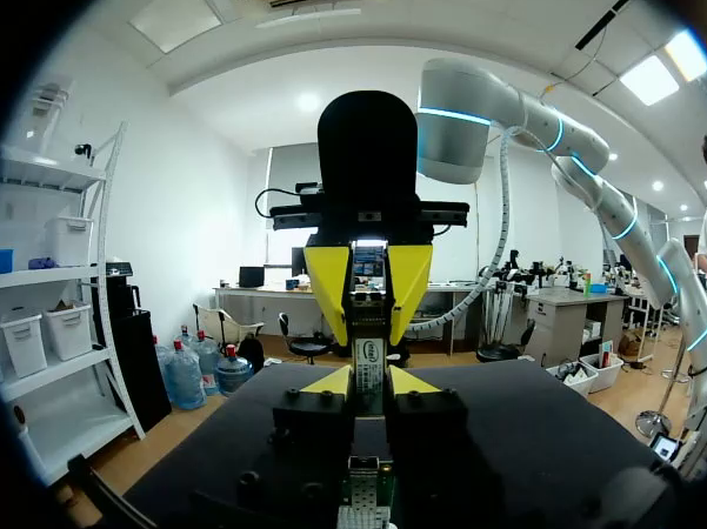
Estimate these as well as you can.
Quick sanity check: the point at column 302, row 332 more than 4 ft out from the camera?
Yep.
Compare the depth of the optical module near column 365, row 355 and the point at column 453, row 274. Which is farther?
The point at column 453, row 274.
What is the distance between the camera and the point at column 185, row 173? No need to be exact.
Depth: 6 ft.
